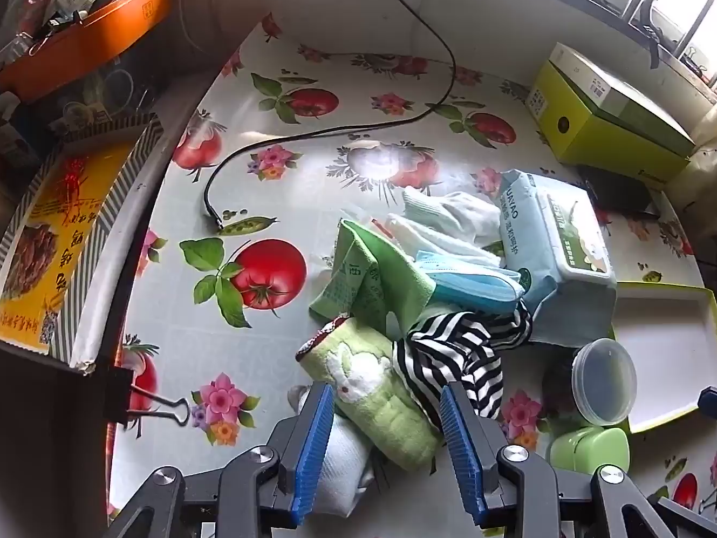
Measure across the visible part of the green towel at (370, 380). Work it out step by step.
True size ≈ 10.8 cm
Edges: (323, 328), (434, 453)
Size in the image = √((434 − 323)² + (453 − 328)²) = 167 px
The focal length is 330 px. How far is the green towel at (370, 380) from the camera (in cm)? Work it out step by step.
Depth = focal length × true size ÷ size in the image = 330 × 10.8 ÷ 167 = 21.3 cm
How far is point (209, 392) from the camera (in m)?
0.23
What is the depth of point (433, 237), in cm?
26.0
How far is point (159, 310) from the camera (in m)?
0.25
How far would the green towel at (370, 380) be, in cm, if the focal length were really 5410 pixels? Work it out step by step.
Depth = focal length × true size ÷ size in the image = 5410 × 10.8 ÷ 167 = 349.9 cm
